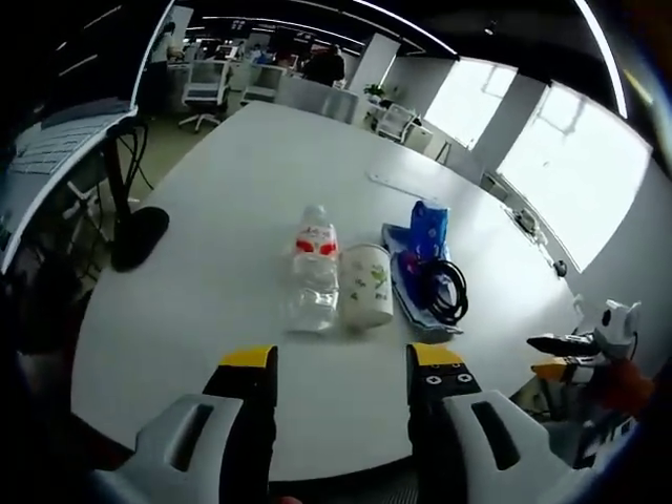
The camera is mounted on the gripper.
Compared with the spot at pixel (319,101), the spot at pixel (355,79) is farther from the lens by 332.2 cm.
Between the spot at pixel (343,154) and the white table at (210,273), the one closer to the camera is the white table at (210,273).
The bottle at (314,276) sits 23.7 cm from the camera.
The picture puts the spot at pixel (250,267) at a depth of 24.8 cm.
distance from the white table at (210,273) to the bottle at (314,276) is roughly 12.1 cm
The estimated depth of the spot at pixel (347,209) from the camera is 41.0 cm.
